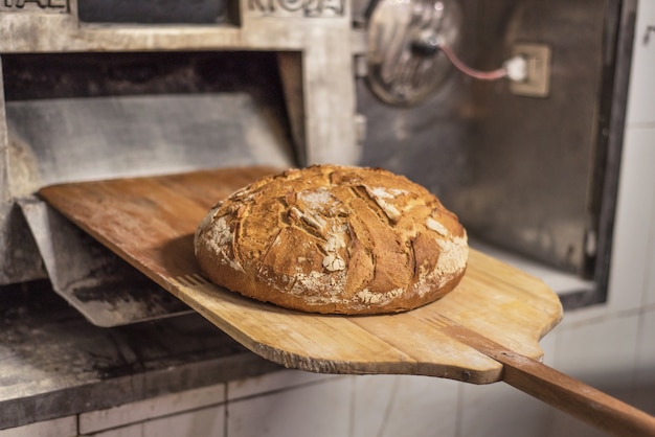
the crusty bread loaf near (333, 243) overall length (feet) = 0.9
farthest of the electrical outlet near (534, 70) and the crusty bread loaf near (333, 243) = electrical outlet
